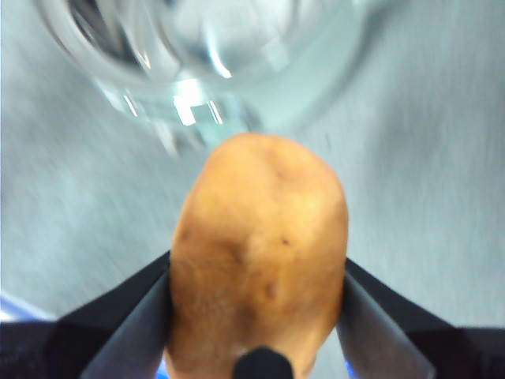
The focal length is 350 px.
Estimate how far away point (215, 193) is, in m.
0.093
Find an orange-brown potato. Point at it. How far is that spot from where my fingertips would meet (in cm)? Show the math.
Where the fingertips would meet: pixel (258, 257), depth ≈ 13.4 cm
Orange-brown potato: pixel (260, 245), depth ≈ 8.6 cm
Forward = object depth - fingertip depth = 8.6 - 13.4 = -4.8 cm
Right of the fingertips ≈ 0.1 cm
Down from the fingertips ≈ -1.2 cm
Straight-line distance = sqrt(forward^2 + right^2 + down^2) = sqrt((-4.8)^2 + 0.1^2 + (-1.2)^2) = 4.9 cm
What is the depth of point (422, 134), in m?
0.317
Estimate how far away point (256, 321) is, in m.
0.086
